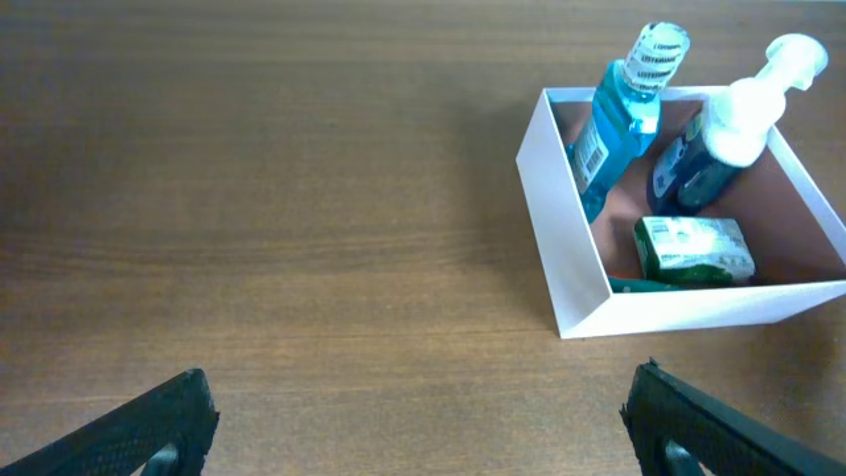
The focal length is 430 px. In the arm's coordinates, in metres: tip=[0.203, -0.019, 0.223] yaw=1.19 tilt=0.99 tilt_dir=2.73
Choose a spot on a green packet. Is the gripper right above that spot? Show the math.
Green packet: pixel (692, 249)
Spot straight below the gripper: (401, 461)
Error right in the image ~ 0.244 m
Error up in the image ~ 0.162 m
Image right, in the arm's axes = (cos(yaw), sin(yaw)) = (cos(1.19), sin(1.19)) = (0.372, 0.928)
Image up, in the arm's axes = (-sin(yaw), cos(yaw)) = (-0.928, 0.372)
Move = error right * image right + error up * image up = 0.244 * (0.372, 0.928) + 0.162 * (-0.928, 0.372) = (-0.060, 0.287) m
Goal = tip + move = (0.203, -0.019) + (-0.060, 0.287) = (0.143, 0.268) m
Length of the move = sqrt((-0.060)**2 + 0.287**2) = 0.293 m
Lined up (within 0.02 m)? 0.293 >= 0.02, so no
